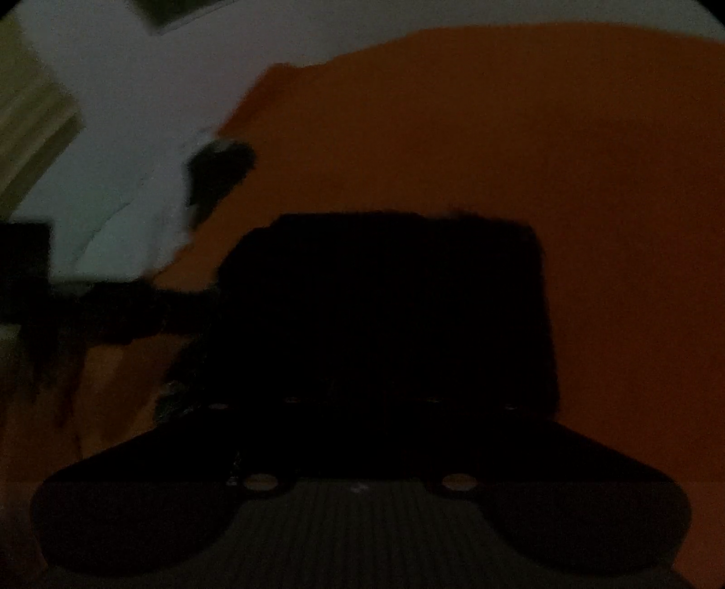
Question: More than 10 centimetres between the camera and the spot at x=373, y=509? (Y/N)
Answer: N.

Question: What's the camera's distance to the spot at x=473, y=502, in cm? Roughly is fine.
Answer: Around 5 centimetres.

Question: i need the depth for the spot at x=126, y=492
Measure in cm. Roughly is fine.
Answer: Around 5 centimetres.

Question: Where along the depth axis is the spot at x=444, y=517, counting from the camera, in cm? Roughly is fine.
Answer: Around 5 centimetres.

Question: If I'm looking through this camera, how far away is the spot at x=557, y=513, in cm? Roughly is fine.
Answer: Around 4 centimetres.

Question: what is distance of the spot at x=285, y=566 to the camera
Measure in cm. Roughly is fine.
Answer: Around 4 centimetres.

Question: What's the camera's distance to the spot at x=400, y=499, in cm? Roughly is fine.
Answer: Around 5 centimetres.

